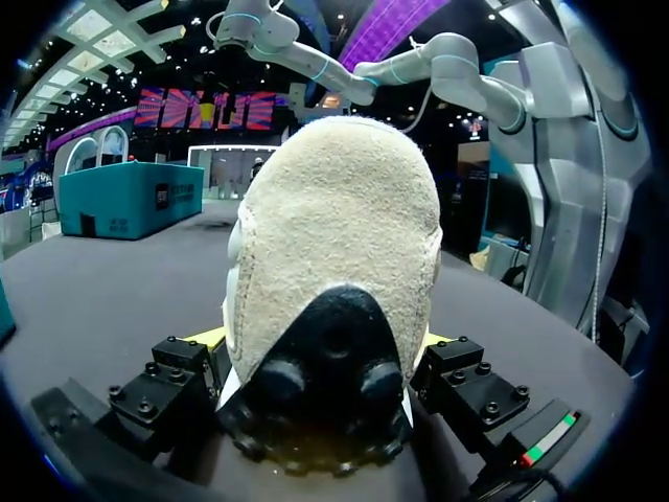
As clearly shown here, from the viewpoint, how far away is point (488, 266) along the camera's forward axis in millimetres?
979

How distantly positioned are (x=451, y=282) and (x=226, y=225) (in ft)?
1.509

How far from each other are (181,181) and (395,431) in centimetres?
59.7

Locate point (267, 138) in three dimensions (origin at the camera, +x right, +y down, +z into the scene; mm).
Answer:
(-1511, -2798, 4900)

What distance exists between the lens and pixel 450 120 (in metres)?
3.820

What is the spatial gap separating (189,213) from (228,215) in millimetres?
117

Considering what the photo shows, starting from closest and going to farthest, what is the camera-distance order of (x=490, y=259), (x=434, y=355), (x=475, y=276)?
(x=434, y=355) → (x=475, y=276) → (x=490, y=259)

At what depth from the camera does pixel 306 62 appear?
47.8 centimetres

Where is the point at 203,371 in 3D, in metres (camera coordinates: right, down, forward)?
(-0.046, 0.045, 0.063)

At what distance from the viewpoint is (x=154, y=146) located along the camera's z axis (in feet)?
12.051

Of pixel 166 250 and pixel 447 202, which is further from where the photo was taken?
pixel 447 202

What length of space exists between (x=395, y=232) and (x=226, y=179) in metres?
5.784

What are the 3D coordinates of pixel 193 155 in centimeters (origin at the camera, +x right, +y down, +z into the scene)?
(-328.4, -233.8, 436.2)

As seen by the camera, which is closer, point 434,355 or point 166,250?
point 434,355

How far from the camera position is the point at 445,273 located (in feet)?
1.006

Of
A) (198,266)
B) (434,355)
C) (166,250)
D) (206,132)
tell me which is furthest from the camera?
(206,132)

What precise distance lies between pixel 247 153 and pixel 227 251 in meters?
5.550

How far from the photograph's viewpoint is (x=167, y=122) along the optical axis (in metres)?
3.623

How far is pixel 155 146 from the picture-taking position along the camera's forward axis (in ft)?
12.098

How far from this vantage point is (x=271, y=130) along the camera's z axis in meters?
4.808

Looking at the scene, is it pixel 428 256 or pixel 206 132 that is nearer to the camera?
pixel 428 256

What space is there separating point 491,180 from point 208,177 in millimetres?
5577

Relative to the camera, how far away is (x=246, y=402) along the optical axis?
0.173 feet
